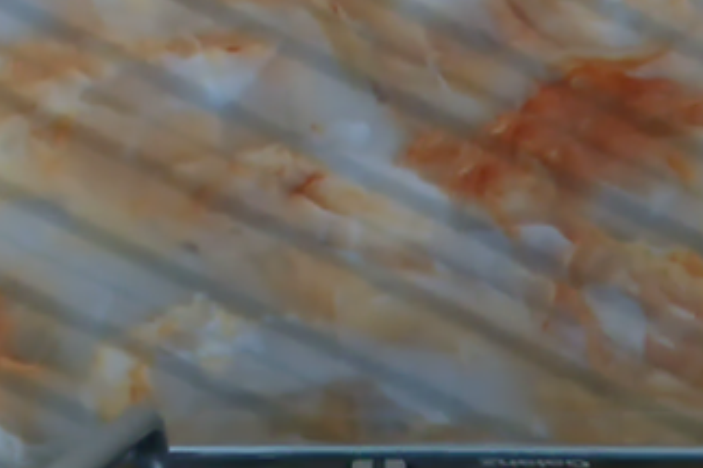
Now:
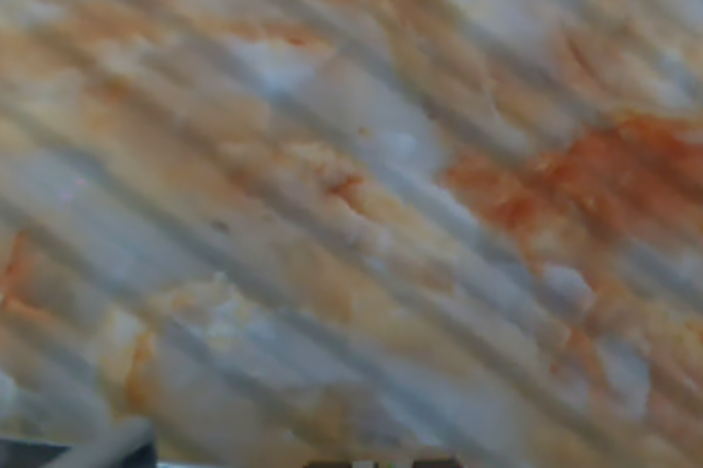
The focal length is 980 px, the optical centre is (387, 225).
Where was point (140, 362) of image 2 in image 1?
[137, 396]
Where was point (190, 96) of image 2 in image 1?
[137, 123]
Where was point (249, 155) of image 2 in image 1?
[206, 171]
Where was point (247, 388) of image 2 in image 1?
[248, 401]
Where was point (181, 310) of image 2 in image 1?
[169, 336]
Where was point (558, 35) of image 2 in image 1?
out of view
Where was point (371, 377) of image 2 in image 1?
[368, 368]
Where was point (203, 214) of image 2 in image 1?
[172, 238]
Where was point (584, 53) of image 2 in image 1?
[521, 7]
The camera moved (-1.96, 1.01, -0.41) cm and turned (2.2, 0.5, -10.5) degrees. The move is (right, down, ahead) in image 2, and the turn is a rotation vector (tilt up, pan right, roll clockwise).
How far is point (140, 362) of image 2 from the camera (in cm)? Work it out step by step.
Match in image 1: (137, 396)
Lens distortion: small
Corrected for the turn = (137, 396) rotated by (-2.2, -0.5, 10.5) degrees = (96, 385)
Parallax in x = 96 − 140 = -44 px
Pixels from centre = 96 − 387 = -291 px
Depth = (focal length × move right − pixels from centre × move ahead) ÷ parallax = (980 × (-1.96) − (-291) × (-0.41)) ÷ (-44) = (-1920.8 − 119.31) ÷ (-44) = -2040.11 ÷ (-44) = 46.4 cm
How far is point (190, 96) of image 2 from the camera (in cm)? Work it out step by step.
Match in image 1: (137, 123)
Lens distortion: small
Corrected for the turn = (137, 123) rotated by (-2.2, -0.5, 10.5) degrees = (148, 116)
Parallax in x = 148 − 190 = -42 px
Pixels from centre = 148 − 387 = -239 px
Depth = (focal length × move right − pixels from centre × move ahead) ÷ parallax = (980 × (-1.96) − (-239) × (-0.41)) ÷ (-42) = (-1920.8 − 97.99) ÷ (-42) = -2018.79 ÷ (-42) = 48.1 cm
